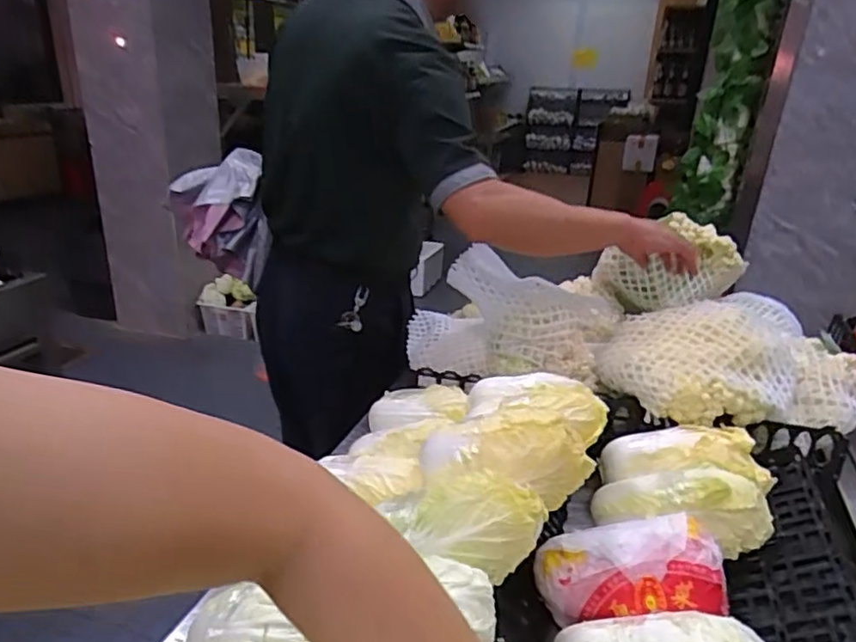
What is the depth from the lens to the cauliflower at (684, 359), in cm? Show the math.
Edges: (597, 360), (795, 360)
True size across the line of sight ≈ 28.8 cm
Size in pixels = 795 - 597 = 198 px
Focal length ≈ 630 px
Depth = focal length * true size / size in pixels = 630 * 28.8 / 198 = 91.6 cm
